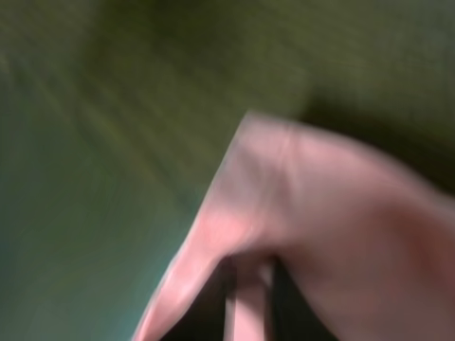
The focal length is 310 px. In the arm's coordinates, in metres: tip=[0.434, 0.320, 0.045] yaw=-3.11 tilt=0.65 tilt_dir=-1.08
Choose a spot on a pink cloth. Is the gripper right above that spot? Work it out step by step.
Pink cloth: at (415, 266)
Going straight down, the gripper lands at: (285, 258)
Gap right in the picture: about 0.054 m
Gap up in the picture: about 0.000 m
Picture right, in the arm's axes = (cos(yaw), sin(yaw)) = (cos(-3.11), sin(-3.11)) = (-1.000, -0.032)
Picture up, in the arm's axes = (-sin(yaw), cos(yaw)) = (0.032, -1.000)
Move = gap right * picture right + gap up * picture up = 0.054 * (-1.000, -0.032) + 0.000 * (0.032, -1.000) = (-0.054, -0.002) m
New position = tip + move = (0.434, 0.320) + (-0.054, -0.002) = (0.380, 0.318) m
Distance to move = sqrt((-0.054)^2 + (-0.002)^2) = 0.054 m
Lined up (within 0.02 m)? 0.054 >= 0.02, so no
